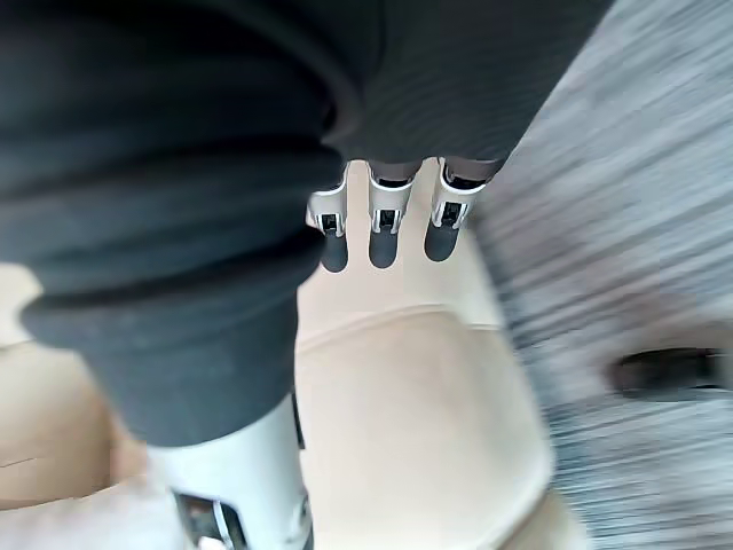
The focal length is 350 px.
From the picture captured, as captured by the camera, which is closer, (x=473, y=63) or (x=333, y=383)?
(x=473, y=63)

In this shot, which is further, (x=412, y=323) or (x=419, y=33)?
(x=412, y=323)

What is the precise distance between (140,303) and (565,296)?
0.602 metres

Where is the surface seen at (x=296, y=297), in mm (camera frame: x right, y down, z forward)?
(-12, 2, 67)

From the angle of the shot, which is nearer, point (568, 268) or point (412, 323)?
point (412, 323)

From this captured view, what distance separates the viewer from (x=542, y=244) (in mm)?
563

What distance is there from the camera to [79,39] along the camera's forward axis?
0.110 feet

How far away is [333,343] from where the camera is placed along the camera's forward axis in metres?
0.312

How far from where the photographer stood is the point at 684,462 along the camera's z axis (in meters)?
0.432

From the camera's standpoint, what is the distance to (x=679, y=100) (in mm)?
469

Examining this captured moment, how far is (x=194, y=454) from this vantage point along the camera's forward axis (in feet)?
0.202

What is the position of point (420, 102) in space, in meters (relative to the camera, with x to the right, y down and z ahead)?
(0.012, -0.034, 0.063)

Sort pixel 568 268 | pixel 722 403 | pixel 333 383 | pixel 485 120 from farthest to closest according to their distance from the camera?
pixel 568 268 > pixel 722 403 > pixel 333 383 > pixel 485 120

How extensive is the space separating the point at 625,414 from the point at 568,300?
0.561 feet

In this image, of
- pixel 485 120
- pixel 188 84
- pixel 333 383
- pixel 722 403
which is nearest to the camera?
pixel 188 84

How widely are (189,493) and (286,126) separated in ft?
0.220

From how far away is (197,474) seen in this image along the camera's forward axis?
0.208ft

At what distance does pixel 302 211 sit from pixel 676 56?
0.698 metres

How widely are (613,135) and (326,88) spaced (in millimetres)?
641

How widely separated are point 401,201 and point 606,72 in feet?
1.982

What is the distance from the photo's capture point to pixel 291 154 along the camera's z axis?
0.051 m

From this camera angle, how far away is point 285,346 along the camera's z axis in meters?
0.066

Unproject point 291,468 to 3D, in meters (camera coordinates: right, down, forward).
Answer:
(-0.013, 0.036, 0.070)
